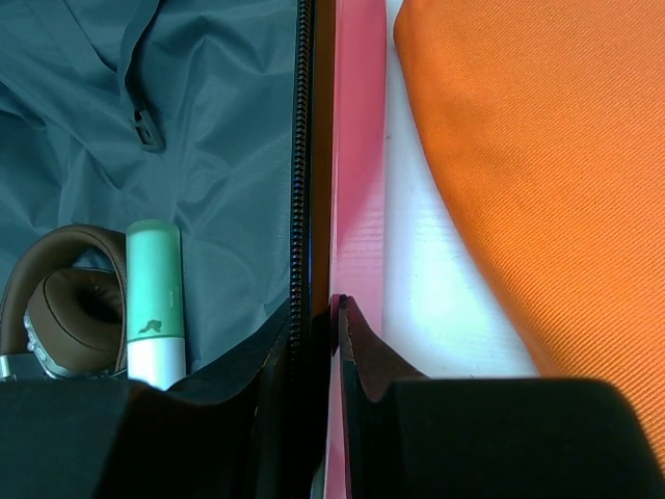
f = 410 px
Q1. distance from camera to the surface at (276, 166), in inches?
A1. approx. 10.7 inches

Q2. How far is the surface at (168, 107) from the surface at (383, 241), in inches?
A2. approx. 8.7 inches

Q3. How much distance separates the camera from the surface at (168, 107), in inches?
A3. approx. 13.0 inches

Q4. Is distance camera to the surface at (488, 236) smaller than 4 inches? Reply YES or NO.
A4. NO

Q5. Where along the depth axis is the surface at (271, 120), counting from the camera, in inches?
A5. approx. 11.0 inches

